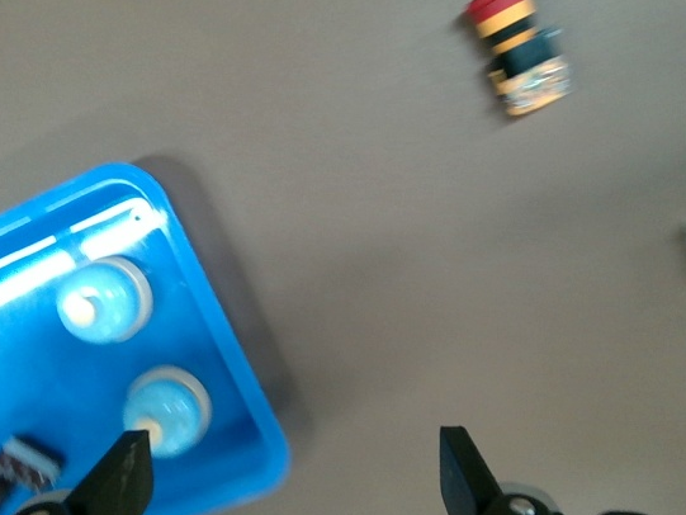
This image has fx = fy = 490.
Question for the scene: gripper goes 0.18m ahead in its facing direction — is the blue tray at <4, 373> still beyond it? Yes or no?
yes
How far sideways must you move the gripper to be aligned with the blue tray at <4, 373> (m)? Leave out the unit. Count left as positive.
+0.251
